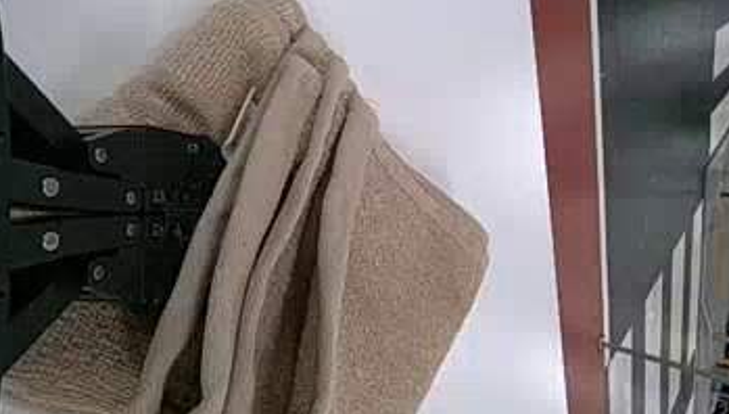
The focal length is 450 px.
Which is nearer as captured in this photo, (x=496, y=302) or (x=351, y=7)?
(x=351, y=7)

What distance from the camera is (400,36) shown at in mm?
263

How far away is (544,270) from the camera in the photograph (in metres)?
0.41

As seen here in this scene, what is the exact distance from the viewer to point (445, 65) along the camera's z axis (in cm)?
29.2

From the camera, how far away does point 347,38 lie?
0.782 ft

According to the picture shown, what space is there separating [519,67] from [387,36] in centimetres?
14.4

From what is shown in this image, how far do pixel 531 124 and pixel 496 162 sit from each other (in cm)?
5.9

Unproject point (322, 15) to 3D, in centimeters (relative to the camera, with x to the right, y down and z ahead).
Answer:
(-2.0, -9.5, 22.6)

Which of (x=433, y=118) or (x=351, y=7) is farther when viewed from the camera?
(x=433, y=118)

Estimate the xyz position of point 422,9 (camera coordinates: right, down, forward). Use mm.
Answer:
(36, -119, 272)

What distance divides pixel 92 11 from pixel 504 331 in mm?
352

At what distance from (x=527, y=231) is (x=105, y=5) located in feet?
1.10

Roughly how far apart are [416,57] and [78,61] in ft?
0.58

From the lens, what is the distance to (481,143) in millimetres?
329

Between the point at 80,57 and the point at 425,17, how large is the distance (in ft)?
0.61

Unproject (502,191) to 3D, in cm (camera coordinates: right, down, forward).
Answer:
(11.0, -1.2, 35.4)

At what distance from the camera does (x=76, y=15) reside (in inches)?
6.34

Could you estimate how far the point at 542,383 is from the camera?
1.447ft

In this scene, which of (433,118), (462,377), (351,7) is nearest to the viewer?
(351,7)

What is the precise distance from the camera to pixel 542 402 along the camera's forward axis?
1.462 ft

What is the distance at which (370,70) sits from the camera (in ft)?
0.82

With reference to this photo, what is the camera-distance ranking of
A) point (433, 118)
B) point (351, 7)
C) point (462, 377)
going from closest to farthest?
point (351, 7) < point (433, 118) < point (462, 377)

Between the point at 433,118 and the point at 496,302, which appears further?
the point at 496,302
